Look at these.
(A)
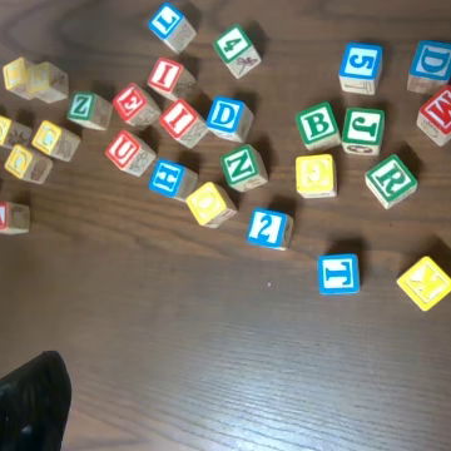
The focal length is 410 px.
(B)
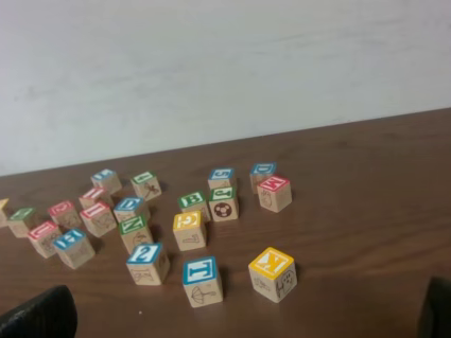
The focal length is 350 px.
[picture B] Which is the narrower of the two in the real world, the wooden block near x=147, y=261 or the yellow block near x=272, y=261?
the yellow block
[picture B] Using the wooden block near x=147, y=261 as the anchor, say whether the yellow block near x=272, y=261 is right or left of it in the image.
right
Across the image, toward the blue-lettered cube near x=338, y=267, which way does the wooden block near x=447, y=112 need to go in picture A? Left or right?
left
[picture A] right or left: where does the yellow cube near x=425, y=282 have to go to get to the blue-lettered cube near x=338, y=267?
left
